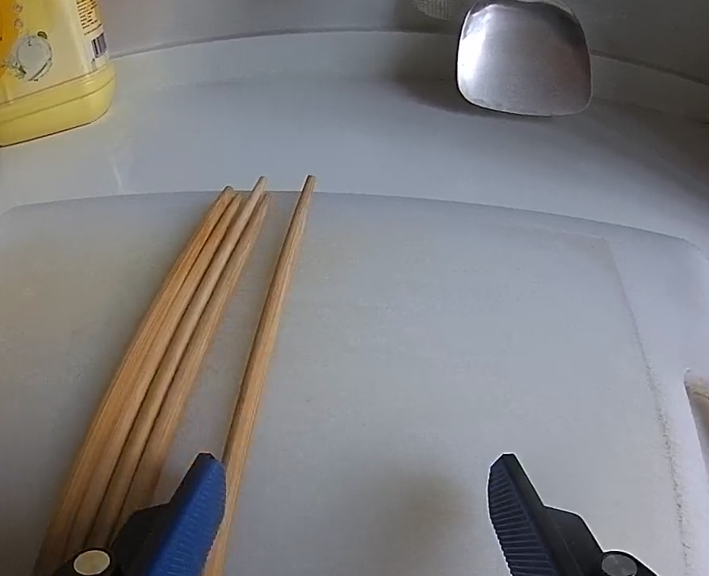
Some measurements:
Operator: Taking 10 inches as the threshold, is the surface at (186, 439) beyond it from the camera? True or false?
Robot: false
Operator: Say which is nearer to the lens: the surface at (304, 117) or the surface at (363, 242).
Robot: surface at (363, 242)
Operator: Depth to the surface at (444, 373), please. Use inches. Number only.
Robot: 6.1
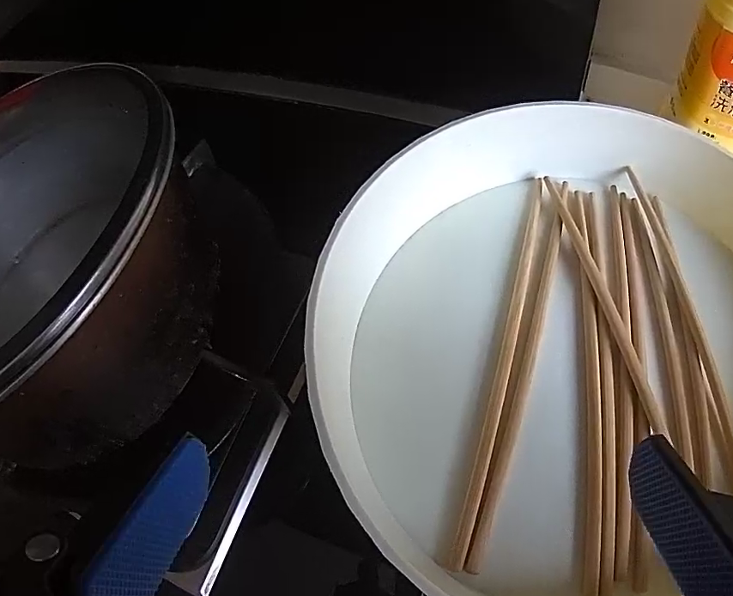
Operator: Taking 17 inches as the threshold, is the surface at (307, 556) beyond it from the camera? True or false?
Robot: false
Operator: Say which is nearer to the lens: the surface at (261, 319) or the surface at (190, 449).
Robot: surface at (190, 449)
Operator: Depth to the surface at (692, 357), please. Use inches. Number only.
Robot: 9.6
